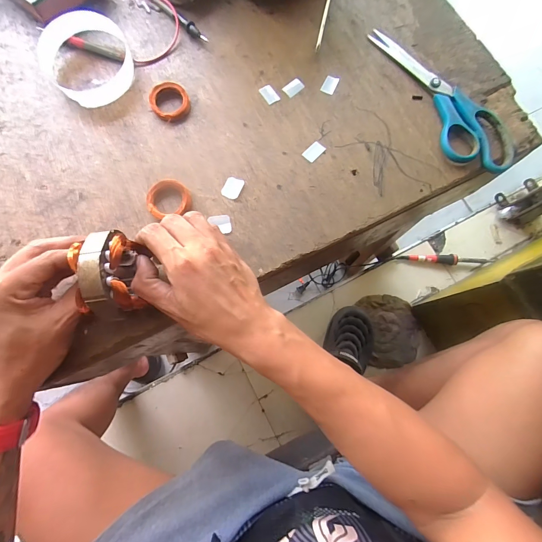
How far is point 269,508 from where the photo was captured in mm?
358

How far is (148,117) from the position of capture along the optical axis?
0.355 metres

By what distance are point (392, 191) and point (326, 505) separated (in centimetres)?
36.3

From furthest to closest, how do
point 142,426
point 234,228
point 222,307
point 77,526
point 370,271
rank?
point 370,271 → point 142,426 → point 77,526 → point 234,228 → point 222,307

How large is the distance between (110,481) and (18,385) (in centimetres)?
24.2

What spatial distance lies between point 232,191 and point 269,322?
15.3 cm

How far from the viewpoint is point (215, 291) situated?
9.95 inches

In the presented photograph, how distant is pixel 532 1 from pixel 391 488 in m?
1.932

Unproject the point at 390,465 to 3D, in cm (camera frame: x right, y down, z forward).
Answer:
(10.0, 16.3, 25.4)

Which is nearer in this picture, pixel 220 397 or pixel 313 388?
pixel 313 388

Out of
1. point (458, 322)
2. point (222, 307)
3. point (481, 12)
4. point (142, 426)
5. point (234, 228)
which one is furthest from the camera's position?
point (481, 12)

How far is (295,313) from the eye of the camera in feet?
2.638

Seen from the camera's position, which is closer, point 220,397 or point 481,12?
point 220,397

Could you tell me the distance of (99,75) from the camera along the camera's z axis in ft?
1.212

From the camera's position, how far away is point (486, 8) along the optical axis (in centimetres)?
134.8

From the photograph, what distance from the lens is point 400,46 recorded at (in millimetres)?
387

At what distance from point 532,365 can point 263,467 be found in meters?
0.357

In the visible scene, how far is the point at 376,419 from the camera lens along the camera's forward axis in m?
0.258

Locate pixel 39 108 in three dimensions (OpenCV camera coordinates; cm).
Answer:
(-27.2, -19.0, 35.7)

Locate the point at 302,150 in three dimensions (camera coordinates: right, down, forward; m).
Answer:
(0.037, -0.138, 0.350)

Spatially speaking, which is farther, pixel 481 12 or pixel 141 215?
pixel 481 12

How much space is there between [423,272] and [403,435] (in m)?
0.669

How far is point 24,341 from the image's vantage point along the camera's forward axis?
237 mm
